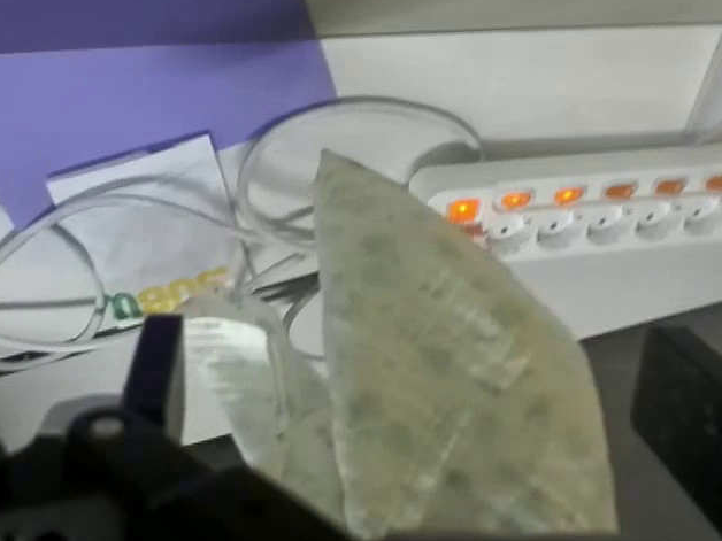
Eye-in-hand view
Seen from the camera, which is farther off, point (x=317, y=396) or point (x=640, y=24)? point (x=640, y=24)
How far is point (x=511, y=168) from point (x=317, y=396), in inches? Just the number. 14.5
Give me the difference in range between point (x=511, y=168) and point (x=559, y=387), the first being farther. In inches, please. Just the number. 13.5
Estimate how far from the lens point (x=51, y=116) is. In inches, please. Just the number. 22.3
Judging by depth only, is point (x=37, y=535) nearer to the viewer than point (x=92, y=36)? yes
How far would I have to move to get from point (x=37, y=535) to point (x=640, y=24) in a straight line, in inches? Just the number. 24.6
